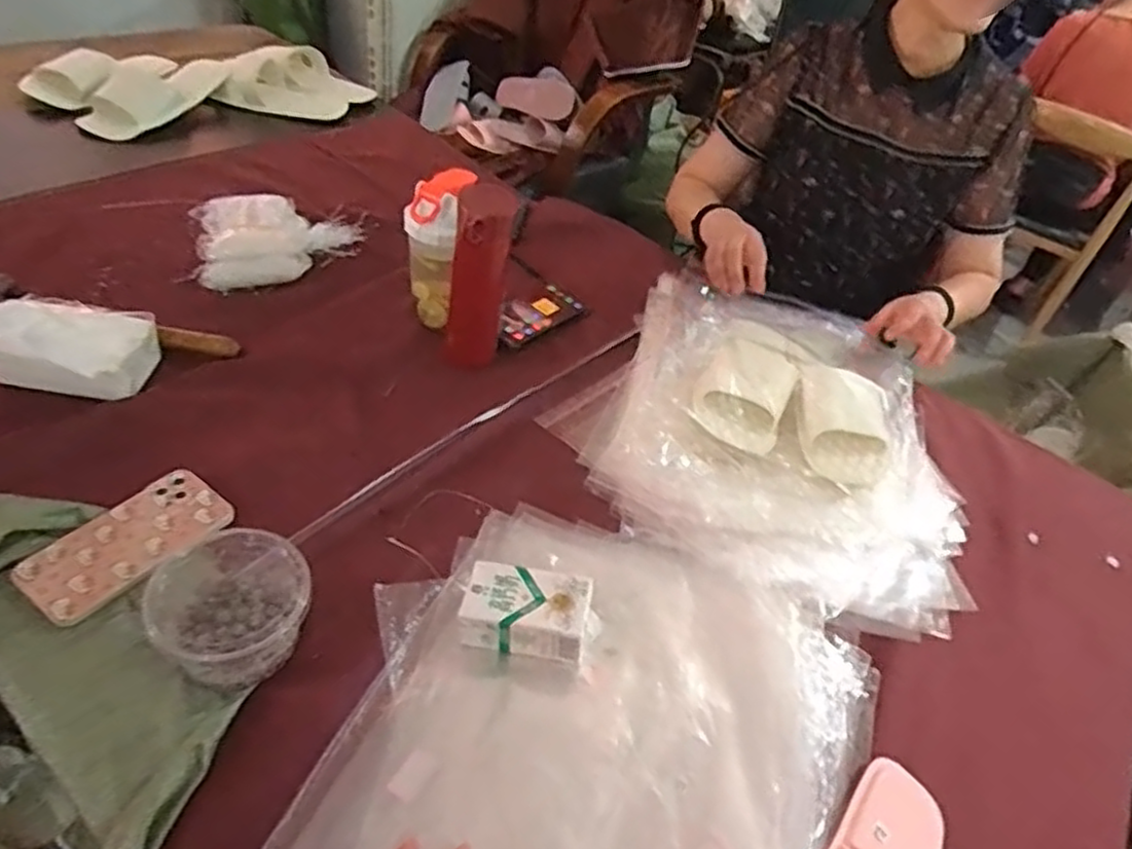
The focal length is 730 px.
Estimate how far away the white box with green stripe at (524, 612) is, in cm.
64.8
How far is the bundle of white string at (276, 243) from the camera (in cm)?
99.1
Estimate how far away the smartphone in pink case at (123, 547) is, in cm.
65.8
